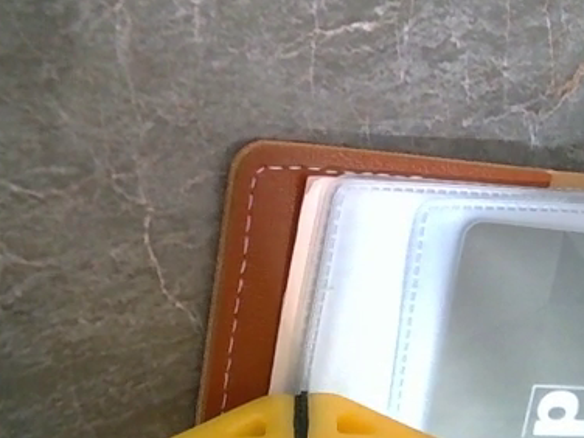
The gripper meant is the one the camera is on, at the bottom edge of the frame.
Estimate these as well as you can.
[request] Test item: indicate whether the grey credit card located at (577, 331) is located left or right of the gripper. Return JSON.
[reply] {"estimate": "right"}
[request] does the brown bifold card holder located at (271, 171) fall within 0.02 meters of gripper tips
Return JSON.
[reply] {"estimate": false}
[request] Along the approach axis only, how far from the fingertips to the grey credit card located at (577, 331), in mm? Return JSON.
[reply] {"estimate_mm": 20}
